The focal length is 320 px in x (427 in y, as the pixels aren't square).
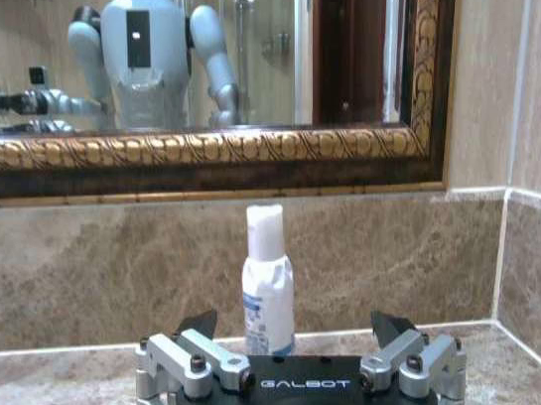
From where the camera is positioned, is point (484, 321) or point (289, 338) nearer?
point (289, 338)

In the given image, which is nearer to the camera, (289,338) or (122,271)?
(289,338)

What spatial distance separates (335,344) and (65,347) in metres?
0.304

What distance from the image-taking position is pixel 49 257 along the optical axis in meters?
0.350

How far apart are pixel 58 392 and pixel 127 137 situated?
7.71 inches

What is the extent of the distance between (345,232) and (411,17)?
181 millimetres

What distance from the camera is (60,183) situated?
339 mm

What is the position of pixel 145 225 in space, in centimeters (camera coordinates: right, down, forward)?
(-13.5, 1.9, 35.1)

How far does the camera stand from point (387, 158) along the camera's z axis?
348mm

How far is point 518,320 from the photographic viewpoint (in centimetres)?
35.0

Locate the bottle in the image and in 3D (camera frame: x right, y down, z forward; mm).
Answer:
(267,286), at (-2, 45, 228)

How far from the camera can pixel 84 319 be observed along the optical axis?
1.183ft

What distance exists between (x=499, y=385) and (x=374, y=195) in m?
0.182

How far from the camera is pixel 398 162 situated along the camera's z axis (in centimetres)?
35.2

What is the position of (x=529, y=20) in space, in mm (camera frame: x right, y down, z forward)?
(286, -151, 353)

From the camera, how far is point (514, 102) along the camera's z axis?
0.368m

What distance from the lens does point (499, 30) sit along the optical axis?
35.9 cm
